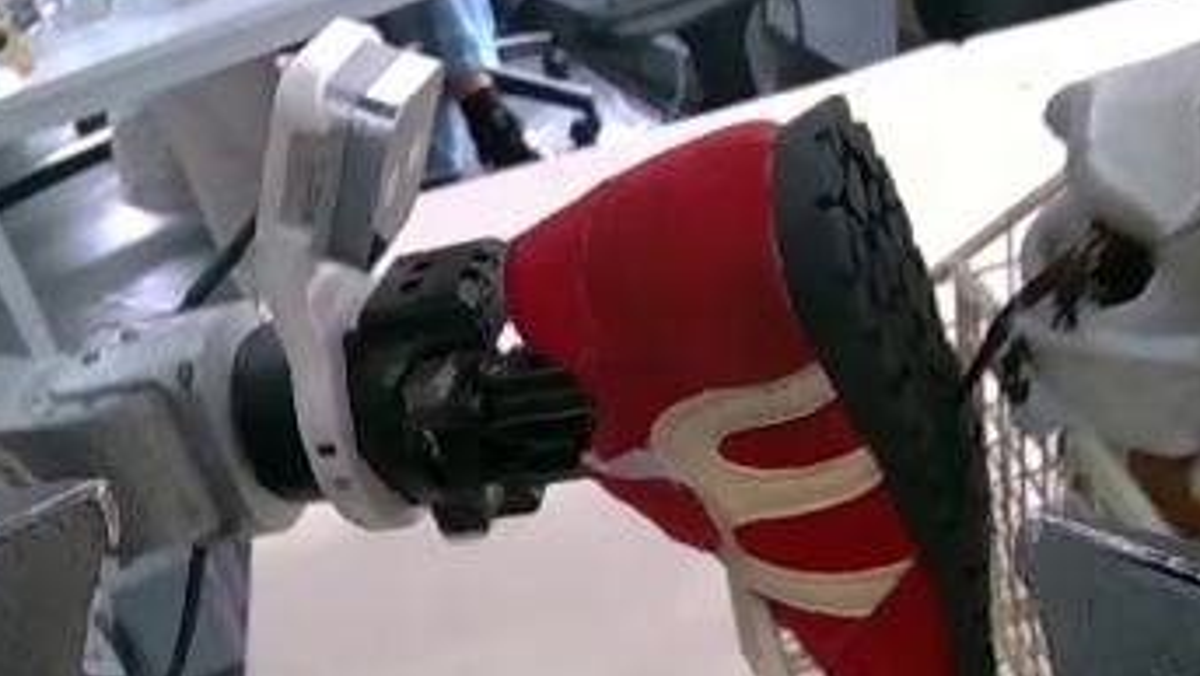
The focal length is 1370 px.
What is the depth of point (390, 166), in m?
0.31
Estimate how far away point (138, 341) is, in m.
0.37
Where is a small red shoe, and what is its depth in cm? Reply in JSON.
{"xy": [739, 309], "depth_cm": 23.4}
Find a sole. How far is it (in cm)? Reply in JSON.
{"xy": [865, 302], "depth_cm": 22.9}
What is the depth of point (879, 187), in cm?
24.1
